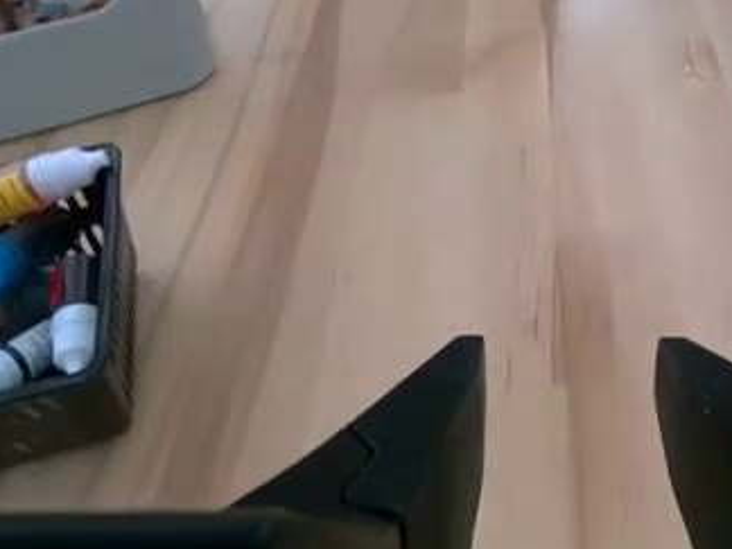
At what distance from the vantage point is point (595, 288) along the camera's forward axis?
0.28m

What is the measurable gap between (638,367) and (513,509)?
7.1 cm

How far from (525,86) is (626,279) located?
0.14 metres

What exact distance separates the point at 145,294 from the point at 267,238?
0.05 meters

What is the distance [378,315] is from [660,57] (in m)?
0.22

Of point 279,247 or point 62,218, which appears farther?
point 279,247

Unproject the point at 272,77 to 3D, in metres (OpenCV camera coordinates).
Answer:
(-0.049, -0.108, 0.415)

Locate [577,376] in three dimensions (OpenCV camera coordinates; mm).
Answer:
(78, 38, 262)

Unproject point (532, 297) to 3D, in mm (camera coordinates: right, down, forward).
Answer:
(67, 9, 289)

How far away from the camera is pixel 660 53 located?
0.38 meters

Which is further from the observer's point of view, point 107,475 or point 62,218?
point 62,218

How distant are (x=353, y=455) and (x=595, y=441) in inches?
7.68

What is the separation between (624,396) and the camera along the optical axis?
25.3 cm

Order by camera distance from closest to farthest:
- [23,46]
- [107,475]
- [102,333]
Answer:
[102,333] < [107,475] < [23,46]

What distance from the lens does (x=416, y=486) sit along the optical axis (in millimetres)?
65

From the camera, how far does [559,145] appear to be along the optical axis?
344 mm

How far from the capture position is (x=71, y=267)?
0.28 metres

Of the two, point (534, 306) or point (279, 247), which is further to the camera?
point (279, 247)

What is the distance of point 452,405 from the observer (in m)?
0.08

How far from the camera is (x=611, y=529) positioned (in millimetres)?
225

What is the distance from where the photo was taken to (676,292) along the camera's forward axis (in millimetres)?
277

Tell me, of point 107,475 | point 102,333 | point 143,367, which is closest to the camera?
point 102,333

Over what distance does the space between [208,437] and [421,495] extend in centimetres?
22.0
